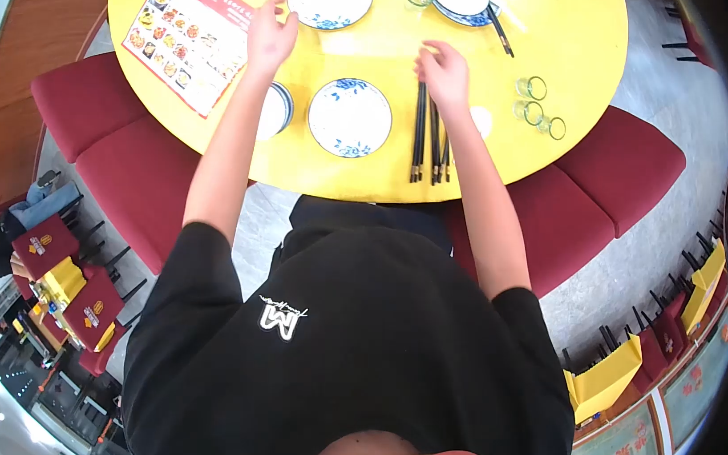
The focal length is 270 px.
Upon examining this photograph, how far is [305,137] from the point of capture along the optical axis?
0.557m

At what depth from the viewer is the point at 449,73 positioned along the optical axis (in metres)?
0.336

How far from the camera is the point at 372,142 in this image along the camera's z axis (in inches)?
21.06

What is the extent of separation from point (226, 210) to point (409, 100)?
0.406m

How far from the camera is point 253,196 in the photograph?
138.6cm

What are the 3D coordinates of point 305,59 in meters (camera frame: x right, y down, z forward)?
(-0.110, -0.345, 0.474)

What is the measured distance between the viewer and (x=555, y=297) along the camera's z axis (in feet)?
5.227

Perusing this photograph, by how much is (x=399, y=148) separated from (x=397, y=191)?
0.098m

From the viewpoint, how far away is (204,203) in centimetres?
30.5

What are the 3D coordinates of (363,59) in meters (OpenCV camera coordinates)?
(0.009, -0.331, 0.468)

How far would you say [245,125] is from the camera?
319 mm

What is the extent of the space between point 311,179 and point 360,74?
10.18 inches

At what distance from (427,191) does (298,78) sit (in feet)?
1.224

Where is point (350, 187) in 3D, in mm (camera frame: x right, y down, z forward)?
(-30, -90, 607)

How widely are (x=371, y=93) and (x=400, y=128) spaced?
0.318 feet

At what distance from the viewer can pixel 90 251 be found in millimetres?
1387

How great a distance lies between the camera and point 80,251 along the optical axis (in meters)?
1.284
